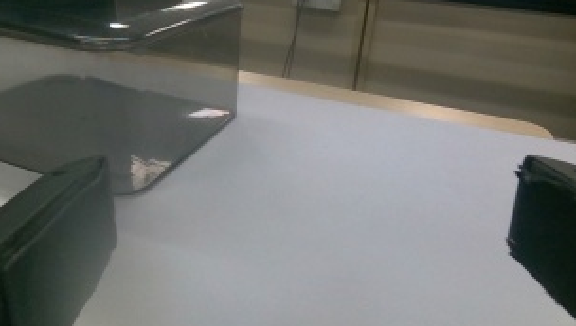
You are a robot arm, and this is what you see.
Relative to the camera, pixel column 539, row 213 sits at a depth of 8.0 cm.
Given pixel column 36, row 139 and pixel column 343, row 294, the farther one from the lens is pixel column 36, row 139.
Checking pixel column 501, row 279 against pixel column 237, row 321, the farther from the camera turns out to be pixel column 501, row 279.
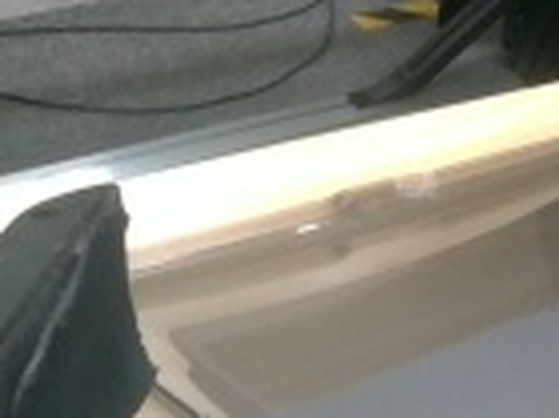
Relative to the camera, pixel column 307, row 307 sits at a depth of 24.4 cm.
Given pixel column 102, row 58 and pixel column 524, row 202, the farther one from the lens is pixel column 102, row 58.
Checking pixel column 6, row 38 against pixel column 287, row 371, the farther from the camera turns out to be pixel column 6, row 38.
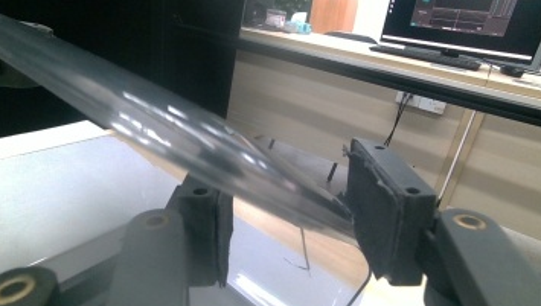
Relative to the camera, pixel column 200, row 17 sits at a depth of 128.0 cm.
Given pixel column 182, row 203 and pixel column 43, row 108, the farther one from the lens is pixel column 43, row 108.
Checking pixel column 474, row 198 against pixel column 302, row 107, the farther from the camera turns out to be pixel column 302, row 107.
